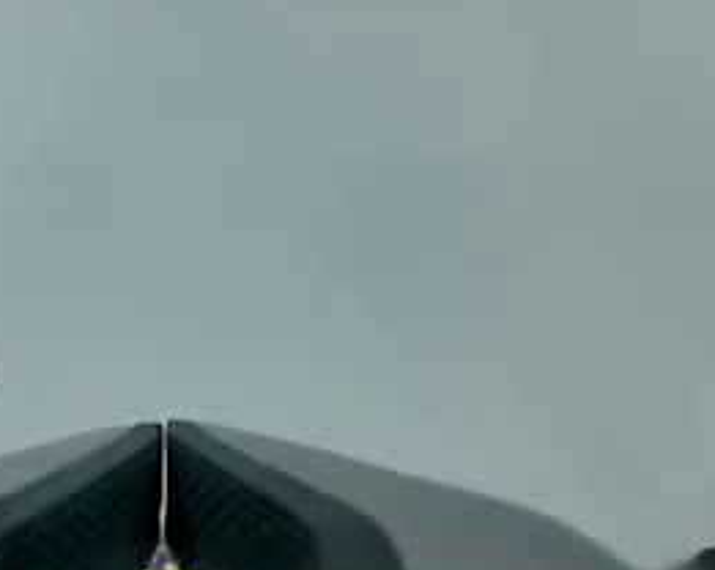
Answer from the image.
Query: I'd like the distance from the camera to the surface at (15, 406).
Result: about 54.5 cm
Query: How far is the surface at (543, 217) from where the picture was taken?
Result: about 64.9 cm
Query: How far away from the viewer does the surface at (294, 78) sit?
Result: about 67.2 cm
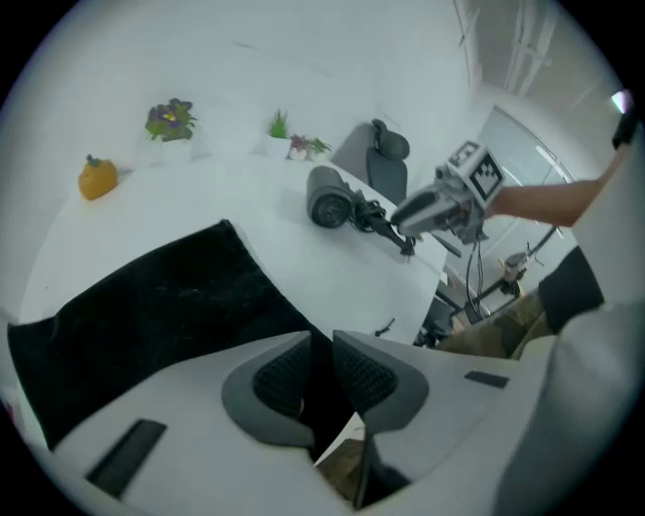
Query: I'd like the distance from the camera to the surface at (355, 200).
Result: about 25.1 cm
Query: How far is the surface at (375, 158) from where the picture was taken?
Result: about 56.4 cm
Query: How far away from the viewer does the surface at (202, 203) sit?
Result: about 20.5 cm
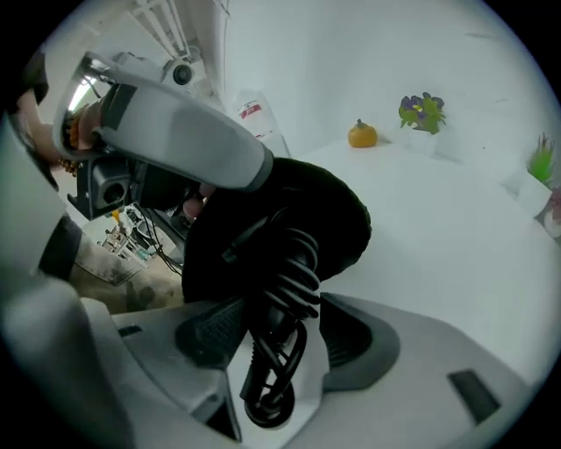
Query: I'd like the distance from the camera to the surface at (350, 185).
Result: about 23.1 cm
Query: How far is the surface at (331, 301) from where the picture was taken?
Result: about 8.5 cm
Query: How far away from the viewer does the surface at (361, 262) sit?
Result: about 12.2 cm
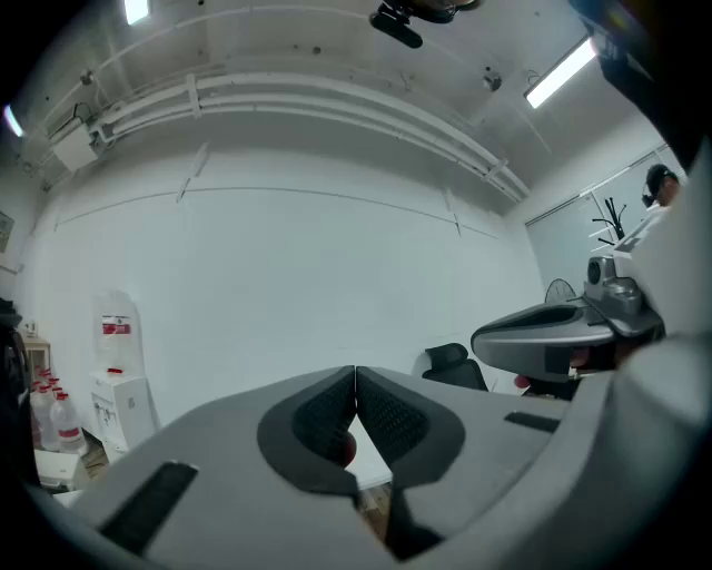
Query: I'd like the distance from the camera to the surface at (495, 190).
Result: about 222.9 cm
Query: How far is the surface at (259, 174) from where the picture was taken?
Result: about 108.2 cm
Query: How far away from the viewer does the surface at (397, 364) sit?
Result: about 103.0 cm
